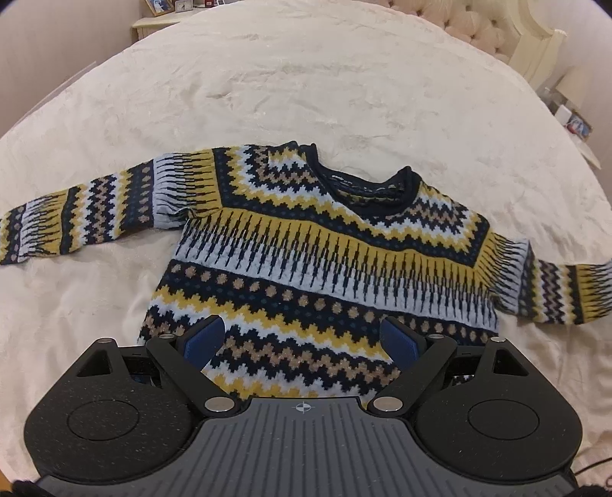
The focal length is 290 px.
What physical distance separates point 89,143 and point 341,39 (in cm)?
71.6

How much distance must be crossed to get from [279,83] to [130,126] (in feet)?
0.940

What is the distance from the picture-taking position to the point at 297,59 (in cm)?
53.3

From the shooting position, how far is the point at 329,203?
332 mm

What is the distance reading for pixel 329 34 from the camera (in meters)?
0.652

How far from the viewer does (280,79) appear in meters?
0.482

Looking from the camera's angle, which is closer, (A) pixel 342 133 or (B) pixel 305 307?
(B) pixel 305 307

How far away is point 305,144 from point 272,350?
30.1 cm

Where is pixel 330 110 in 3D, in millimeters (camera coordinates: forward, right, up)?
(450, 46, 257)

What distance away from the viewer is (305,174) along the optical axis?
34.7 centimetres

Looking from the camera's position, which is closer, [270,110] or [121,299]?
[121,299]

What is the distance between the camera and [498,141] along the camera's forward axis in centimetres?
51.2

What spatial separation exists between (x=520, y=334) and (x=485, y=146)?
0.411 metres

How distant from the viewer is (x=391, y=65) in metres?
0.600

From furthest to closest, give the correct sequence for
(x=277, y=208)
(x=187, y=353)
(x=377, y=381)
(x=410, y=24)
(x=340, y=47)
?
(x=410, y=24)
(x=340, y=47)
(x=277, y=208)
(x=377, y=381)
(x=187, y=353)

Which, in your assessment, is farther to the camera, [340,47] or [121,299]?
[340,47]

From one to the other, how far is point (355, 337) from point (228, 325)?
0.118 m

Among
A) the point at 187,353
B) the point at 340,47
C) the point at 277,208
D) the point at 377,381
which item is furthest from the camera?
the point at 340,47

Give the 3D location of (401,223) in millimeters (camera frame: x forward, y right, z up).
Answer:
(342, 122, 43)

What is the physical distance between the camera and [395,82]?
0.554 meters

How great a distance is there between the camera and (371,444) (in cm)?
4.9

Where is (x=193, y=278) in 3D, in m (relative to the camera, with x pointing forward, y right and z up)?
(0.264, -0.108, -0.021)

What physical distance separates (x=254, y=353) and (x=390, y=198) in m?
0.262
